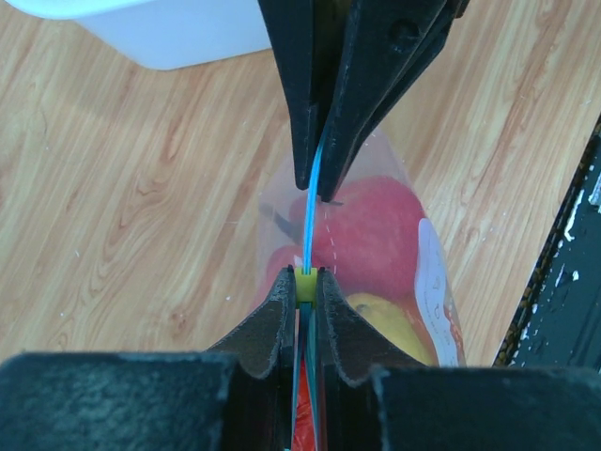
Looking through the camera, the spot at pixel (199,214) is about 40cm away.
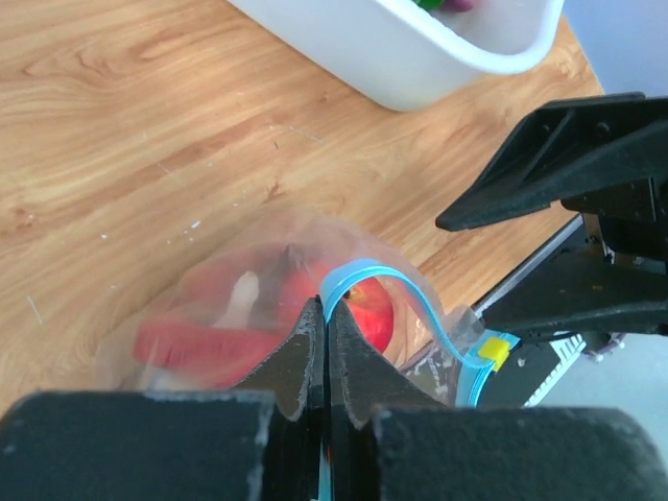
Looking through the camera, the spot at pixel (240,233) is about 38cm away.
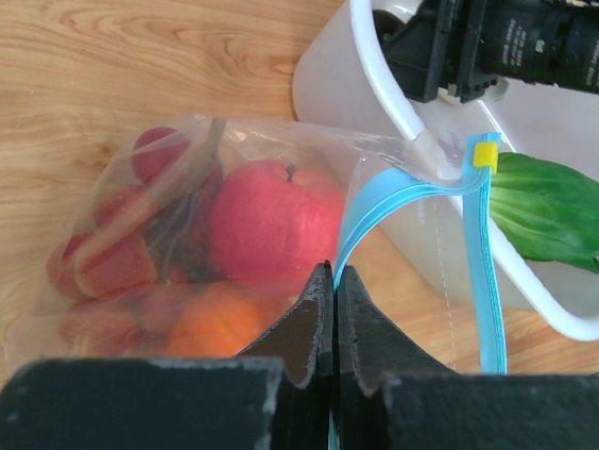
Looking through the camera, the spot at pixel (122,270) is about 27cm away.
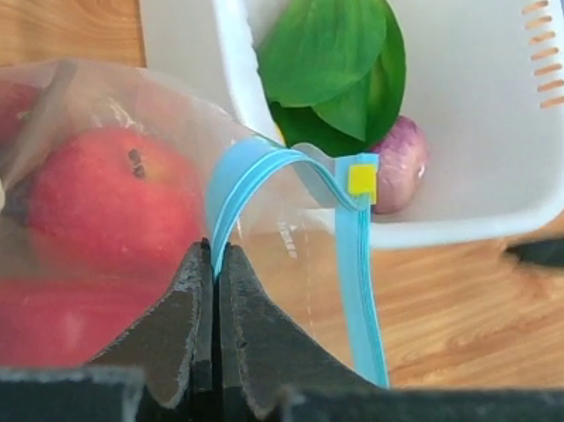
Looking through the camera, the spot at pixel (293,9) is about 44cm away.
